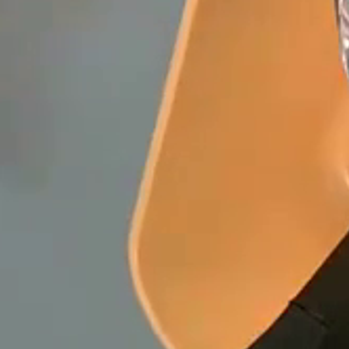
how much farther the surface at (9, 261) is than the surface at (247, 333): 18.7 cm.
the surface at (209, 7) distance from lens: 14.4 cm.
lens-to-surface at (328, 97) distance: 19.9 cm.
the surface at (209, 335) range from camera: 19.1 cm.
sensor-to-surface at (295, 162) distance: 20.4 cm.
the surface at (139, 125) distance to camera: 29.0 cm.
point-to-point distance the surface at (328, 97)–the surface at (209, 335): 7.5 cm.
